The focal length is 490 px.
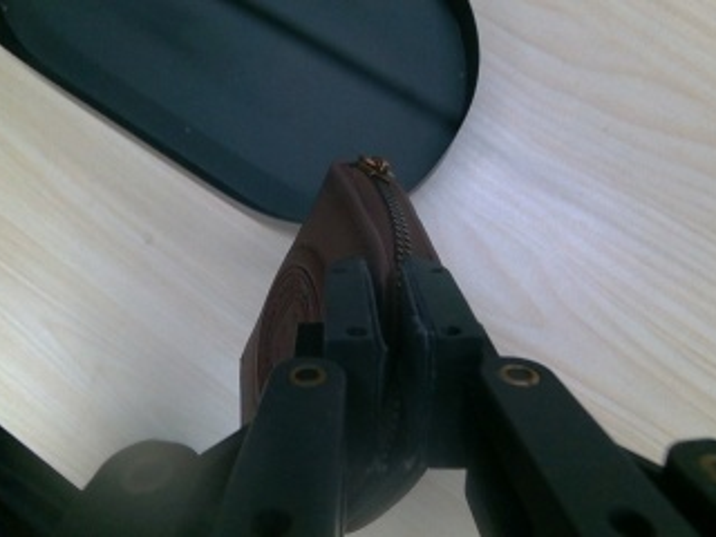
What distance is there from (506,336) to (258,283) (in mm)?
138

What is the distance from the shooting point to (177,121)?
268 millimetres

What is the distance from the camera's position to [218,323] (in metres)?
0.27

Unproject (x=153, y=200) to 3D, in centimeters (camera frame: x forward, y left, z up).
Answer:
(27.3, 11.7, 3.9)

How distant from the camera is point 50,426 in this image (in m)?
0.28

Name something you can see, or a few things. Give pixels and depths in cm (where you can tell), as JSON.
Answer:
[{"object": "black tray", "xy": [236, 90], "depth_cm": 26.4}, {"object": "brown pouch", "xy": [336, 240]}]

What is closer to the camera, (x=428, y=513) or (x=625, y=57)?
(x=625, y=57)

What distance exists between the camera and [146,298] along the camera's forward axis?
0.28 metres

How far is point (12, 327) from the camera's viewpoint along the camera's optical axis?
0.28 meters

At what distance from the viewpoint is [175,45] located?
0.872 feet

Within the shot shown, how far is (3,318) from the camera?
284 mm

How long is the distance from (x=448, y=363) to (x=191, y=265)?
0.22 metres

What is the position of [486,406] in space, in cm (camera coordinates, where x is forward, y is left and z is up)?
(7.1, -1.8, -2.0)

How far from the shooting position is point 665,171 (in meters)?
0.25

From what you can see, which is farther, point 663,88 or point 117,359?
point 117,359

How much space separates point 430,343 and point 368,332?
0.01 m

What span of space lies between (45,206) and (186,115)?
10.2 cm
